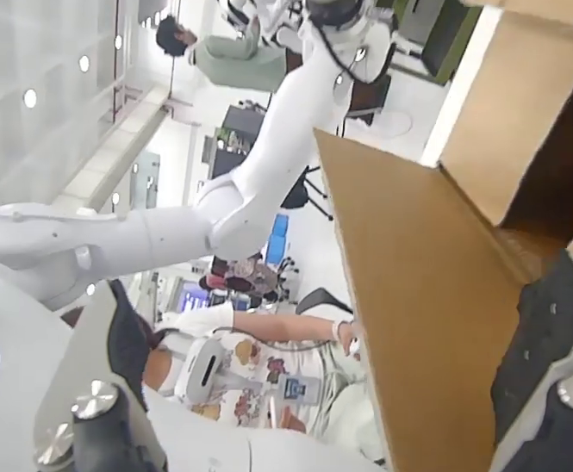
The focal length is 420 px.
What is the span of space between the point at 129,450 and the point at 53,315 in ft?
1.39

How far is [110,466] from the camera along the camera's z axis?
0.07 meters

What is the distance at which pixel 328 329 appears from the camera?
1110 mm

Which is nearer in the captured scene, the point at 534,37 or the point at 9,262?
the point at 534,37

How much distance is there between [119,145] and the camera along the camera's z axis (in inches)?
245.92

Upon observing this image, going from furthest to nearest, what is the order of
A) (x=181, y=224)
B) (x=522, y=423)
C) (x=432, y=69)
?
(x=432, y=69), (x=181, y=224), (x=522, y=423)

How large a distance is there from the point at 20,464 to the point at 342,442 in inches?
29.81

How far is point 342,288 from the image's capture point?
2889 millimetres

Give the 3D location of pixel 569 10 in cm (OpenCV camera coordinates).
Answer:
(13.3, -10.8, 17.8)

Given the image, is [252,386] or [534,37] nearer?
[534,37]

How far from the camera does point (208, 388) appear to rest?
3.275ft

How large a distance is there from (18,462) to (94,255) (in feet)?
0.94

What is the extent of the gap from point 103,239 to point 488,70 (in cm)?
49.2

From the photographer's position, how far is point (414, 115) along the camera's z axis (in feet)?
7.56

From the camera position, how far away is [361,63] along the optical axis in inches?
19.23

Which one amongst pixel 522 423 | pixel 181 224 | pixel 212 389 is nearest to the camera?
pixel 522 423

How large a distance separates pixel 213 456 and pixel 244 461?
3.3 centimetres

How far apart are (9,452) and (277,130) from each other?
42.3cm

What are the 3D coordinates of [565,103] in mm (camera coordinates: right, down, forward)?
(156, -76, 213)

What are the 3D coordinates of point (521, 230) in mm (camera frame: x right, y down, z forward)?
(161, -4, 266)

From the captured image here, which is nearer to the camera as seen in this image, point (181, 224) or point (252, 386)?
point (181, 224)

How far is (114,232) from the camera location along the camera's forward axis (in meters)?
0.57

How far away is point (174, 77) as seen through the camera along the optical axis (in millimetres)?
6635
